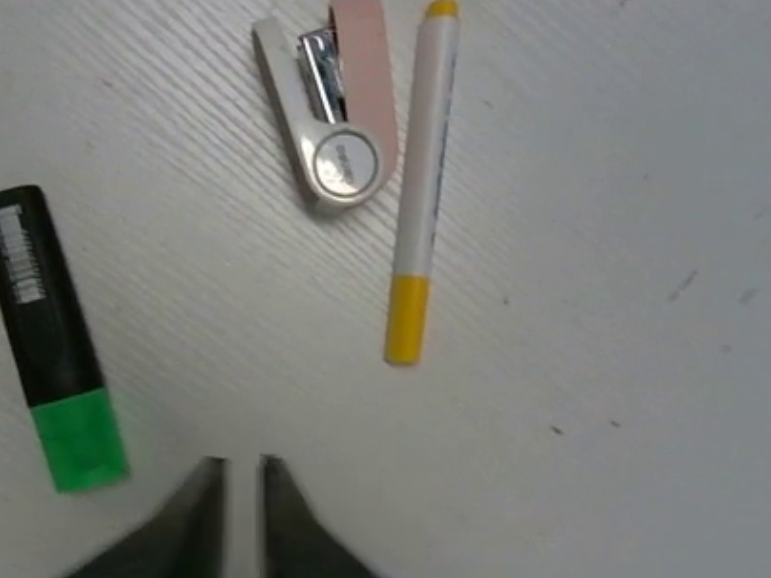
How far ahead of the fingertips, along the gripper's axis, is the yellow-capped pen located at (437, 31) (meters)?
Looks like 0.171m.
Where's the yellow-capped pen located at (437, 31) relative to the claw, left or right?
Pretty sure it's right.
